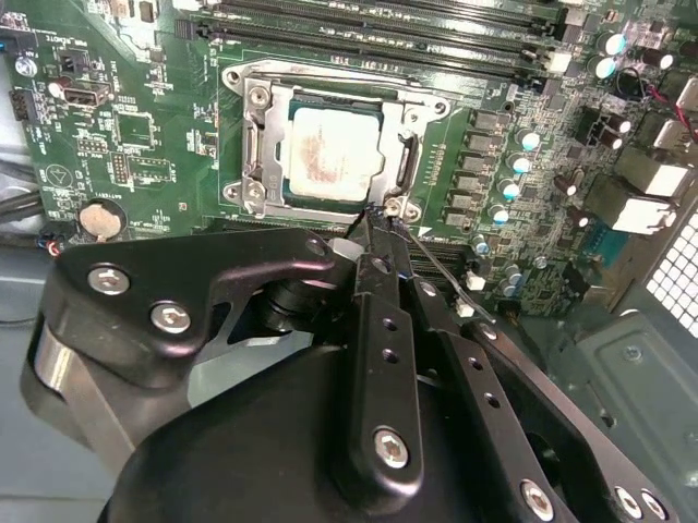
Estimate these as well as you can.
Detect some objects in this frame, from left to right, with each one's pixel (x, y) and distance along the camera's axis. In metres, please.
- cylindrical capacitor: [56, 87], 0.178 m
- black memory slot: [228, 31], 0.176 m
- black memory slot: [421, 34], 0.180 m
- cylindrical capacitor: [479, 244], 0.234 m
- green motherboard: [494, 130], 0.205 m
- cylindrical capacitor: [497, 213], 0.222 m
- cylindrical capacitor: [508, 189], 0.215 m
- cylindrical capacitor: [508, 290], 0.253 m
- cylindrical capacitor: [513, 274], 0.249 m
- cylindrical capacitor: [519, 163], 0.207 m
- cylindrical capacitor: [530, 141], 0.201 m
- cylindrical capacitor: [563, 184], 0.215 m
- cylindrical capacitor: [579, 218], 0.223 m
- cylindrical capacitor: [603, 68], 0.184 m
- cylindrical capacitor: [609, 138], 0.201 m
- cylindrical capacitor: [611, 43], 0.179 m
- cylindrical capacitor: [616, 122], 0.196 m
- cylindrical capacitor: [656, 58], 0.183 m

